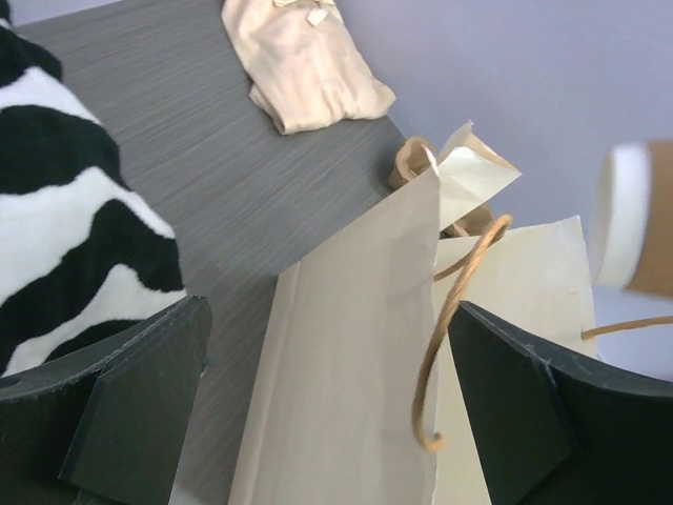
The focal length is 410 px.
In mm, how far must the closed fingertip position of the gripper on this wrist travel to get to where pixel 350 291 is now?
167

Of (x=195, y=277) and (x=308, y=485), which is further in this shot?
(x=195, y=277)

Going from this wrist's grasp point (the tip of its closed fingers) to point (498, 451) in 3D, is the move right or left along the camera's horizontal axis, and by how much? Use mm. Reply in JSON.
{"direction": "right", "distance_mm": 44}

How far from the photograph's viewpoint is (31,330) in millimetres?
271

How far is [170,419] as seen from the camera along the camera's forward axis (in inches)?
4.42

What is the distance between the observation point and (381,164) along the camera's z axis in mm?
669

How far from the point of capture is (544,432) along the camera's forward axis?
82 millimetres

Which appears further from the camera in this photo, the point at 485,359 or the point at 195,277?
the point at 195,277

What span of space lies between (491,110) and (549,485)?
670 millimetres

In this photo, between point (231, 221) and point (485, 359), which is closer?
point (485, 359)

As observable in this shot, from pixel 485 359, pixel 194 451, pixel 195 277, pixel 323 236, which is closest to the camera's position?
pixel 485 359

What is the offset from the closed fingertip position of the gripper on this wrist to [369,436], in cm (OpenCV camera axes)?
(2.2, 8.6, 8.7)

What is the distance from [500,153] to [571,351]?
26.06 inches

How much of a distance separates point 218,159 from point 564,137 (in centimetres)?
50.4

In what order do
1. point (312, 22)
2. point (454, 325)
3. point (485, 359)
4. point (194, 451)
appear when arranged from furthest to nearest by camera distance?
point (312, 22), point (194, 451), point (454, 325), point (485, 359)

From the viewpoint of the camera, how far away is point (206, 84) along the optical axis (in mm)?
539

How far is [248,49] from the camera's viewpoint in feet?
1.905

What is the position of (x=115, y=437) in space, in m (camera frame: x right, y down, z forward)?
(-0.046, 0.037, 0.084)

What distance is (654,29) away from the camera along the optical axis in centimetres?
49.1

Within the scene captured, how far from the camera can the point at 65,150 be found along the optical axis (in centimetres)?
28.9

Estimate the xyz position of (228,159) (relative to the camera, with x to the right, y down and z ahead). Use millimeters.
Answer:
(-138, -121, 522)

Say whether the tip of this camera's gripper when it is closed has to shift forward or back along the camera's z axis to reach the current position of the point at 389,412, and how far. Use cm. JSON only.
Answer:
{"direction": "forward", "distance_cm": 7.7}

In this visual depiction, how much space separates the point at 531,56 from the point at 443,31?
0.451 ft

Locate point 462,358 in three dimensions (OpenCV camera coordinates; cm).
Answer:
(4.0, 3.3, 13.3)

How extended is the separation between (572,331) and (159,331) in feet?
0.896

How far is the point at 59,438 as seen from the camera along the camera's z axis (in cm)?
6.7

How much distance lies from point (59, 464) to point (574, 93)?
2.253 ft
